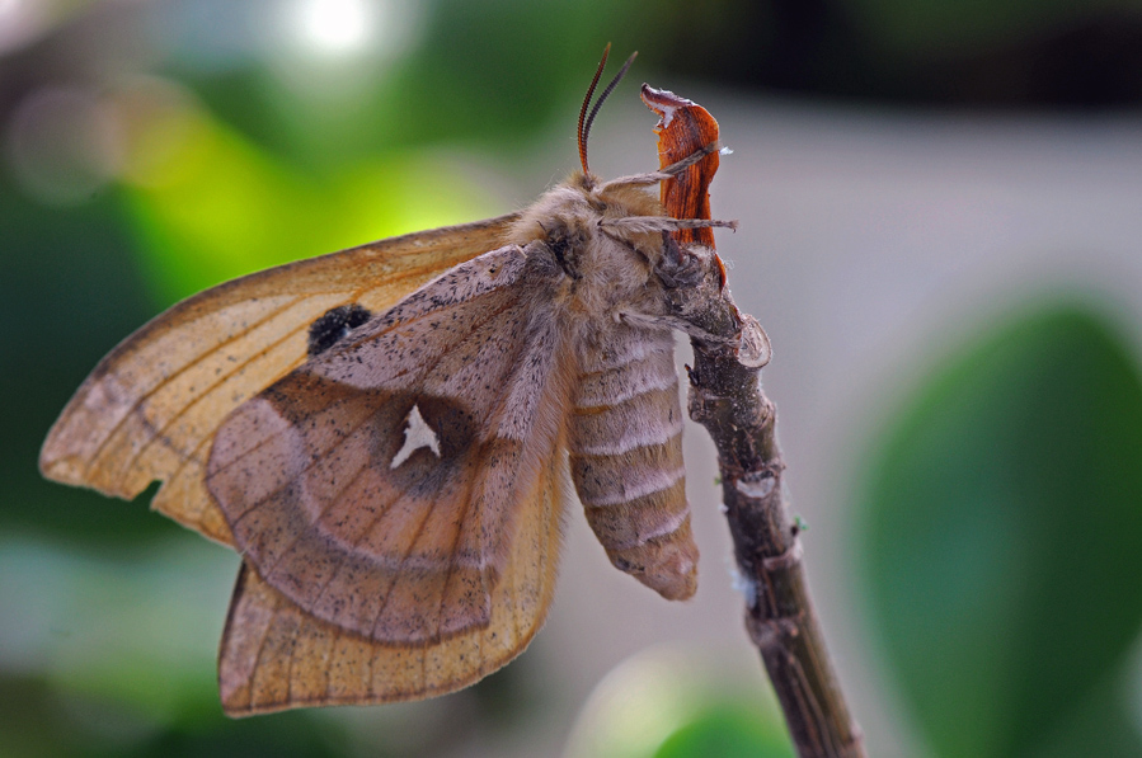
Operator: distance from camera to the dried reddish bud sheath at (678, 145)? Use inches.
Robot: 2.6
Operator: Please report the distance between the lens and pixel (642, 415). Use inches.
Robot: 3.0
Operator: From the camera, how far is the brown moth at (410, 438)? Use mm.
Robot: 81
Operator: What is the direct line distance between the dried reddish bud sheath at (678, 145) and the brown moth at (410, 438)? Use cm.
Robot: 3.0
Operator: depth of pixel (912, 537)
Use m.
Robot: 0.113
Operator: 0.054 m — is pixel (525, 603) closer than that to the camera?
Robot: no
